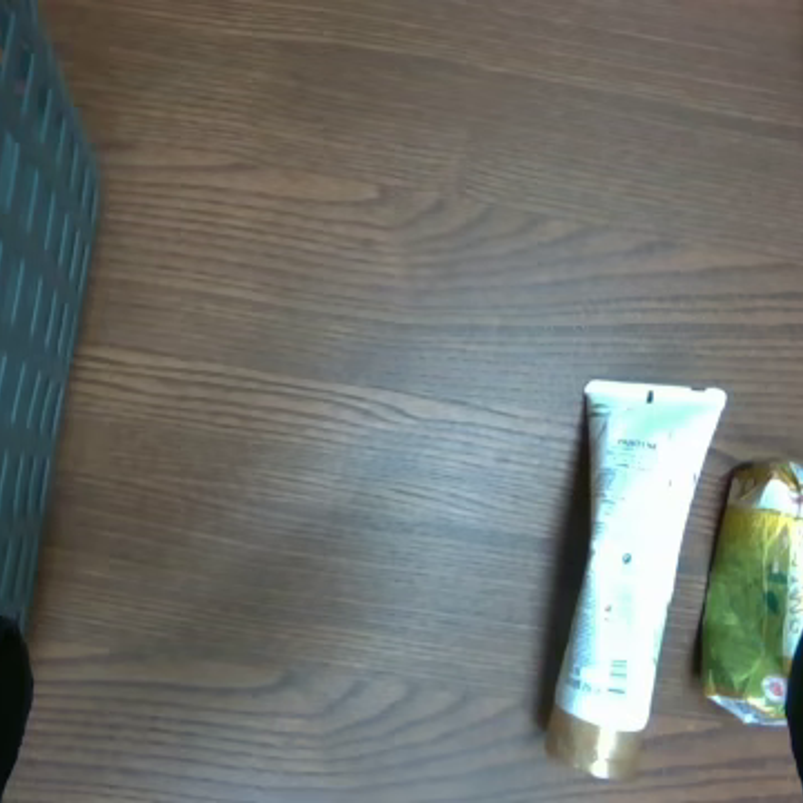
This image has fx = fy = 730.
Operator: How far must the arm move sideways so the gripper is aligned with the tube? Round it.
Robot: 14 centimetres to the right
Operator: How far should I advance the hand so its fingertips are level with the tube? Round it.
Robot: 28 centimetres
